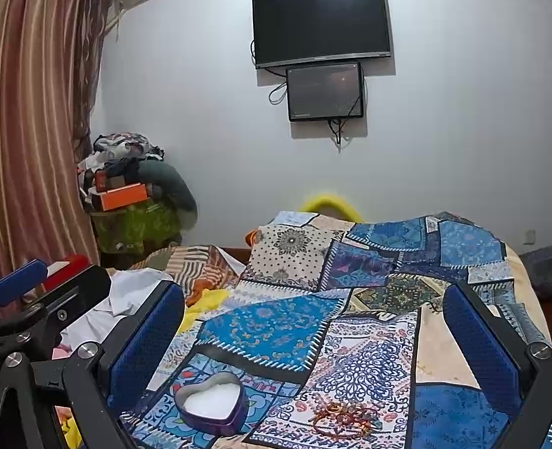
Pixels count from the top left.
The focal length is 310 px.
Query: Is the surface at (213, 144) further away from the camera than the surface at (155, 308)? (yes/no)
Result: Yes
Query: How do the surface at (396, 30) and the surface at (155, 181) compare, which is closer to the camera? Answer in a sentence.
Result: Of the surface at (396, 30) and the surface at (155, 181), the one in front from the camera's view is the surface at (396, 30).
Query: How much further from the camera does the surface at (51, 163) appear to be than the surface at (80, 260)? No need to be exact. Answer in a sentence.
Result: Relative to the surface at (80, 260), the surface at (51, 163) is further back by 36 cm.
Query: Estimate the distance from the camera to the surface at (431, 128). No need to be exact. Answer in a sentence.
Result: By my estimate, the surface at (431, 128) is 140 cm from the camera.
